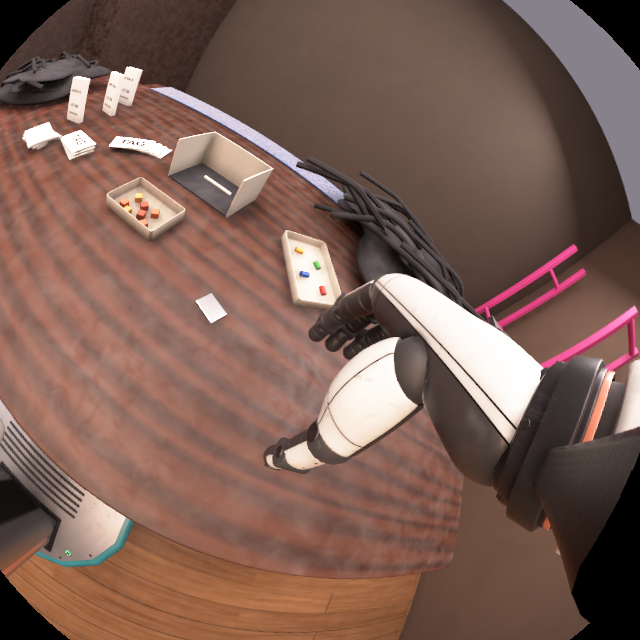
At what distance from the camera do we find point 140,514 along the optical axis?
157 millimetres

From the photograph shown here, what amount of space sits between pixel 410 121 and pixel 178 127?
56.09 inches

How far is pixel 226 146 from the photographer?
437 millimetres

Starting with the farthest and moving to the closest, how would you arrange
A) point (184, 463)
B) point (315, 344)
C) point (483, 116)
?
1. point (483, 116)
2. point (315, 344)
3. point (184, 463)

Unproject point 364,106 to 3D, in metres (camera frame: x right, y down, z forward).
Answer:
(0.297, -1.425, 1.177)

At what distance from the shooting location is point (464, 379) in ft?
0.24

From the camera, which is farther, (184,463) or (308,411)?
(308,411)

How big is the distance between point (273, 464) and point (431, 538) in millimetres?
512

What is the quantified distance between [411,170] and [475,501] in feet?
7.63

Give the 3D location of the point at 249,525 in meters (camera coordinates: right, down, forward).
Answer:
(-0.088, 0.258, 0.222)

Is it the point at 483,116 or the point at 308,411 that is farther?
the point at 483,116

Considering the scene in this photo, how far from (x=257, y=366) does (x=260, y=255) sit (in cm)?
22.2

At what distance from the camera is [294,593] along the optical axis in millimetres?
599

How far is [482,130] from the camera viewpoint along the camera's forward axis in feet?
3.35

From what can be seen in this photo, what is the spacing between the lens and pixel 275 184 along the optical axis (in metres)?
0.62

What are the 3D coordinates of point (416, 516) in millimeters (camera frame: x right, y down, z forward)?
(199, 404, 362)

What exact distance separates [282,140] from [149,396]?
1914 millimetres

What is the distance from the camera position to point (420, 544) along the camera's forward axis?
0.33m

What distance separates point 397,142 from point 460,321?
1773 mm

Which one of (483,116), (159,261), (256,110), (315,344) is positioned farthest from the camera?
(256,110)

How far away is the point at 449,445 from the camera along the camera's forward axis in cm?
7.3

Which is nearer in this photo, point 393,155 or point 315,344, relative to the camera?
point 315,344

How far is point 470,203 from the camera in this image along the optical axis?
1.42m
